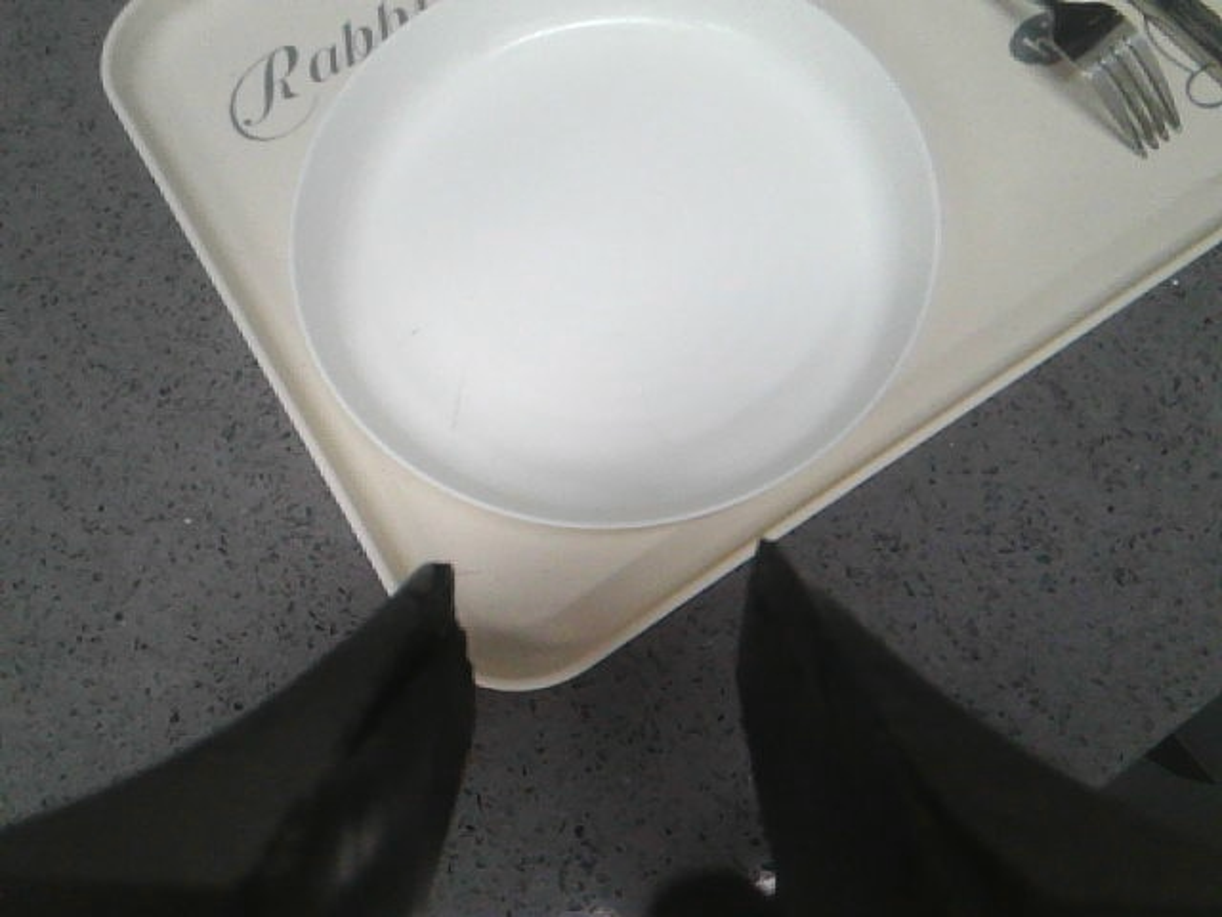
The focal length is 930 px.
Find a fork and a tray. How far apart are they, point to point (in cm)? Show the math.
Fork: pixel (1104, 46), depth ≈ 28.7 cm
Tray: pixel (1062, 228), depth ≈ 27.8 cm
Gap across the image ≈ 5.9 cm
Depth gap = 28.7 - 27.8 = 0.9 cm
Total distance = √(gap across the image² + depth gap²) = √(5.9² + 0.9²) = 6.0 cm
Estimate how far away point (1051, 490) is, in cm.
25.4
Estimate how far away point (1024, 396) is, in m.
0.263
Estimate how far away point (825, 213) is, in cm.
28.4
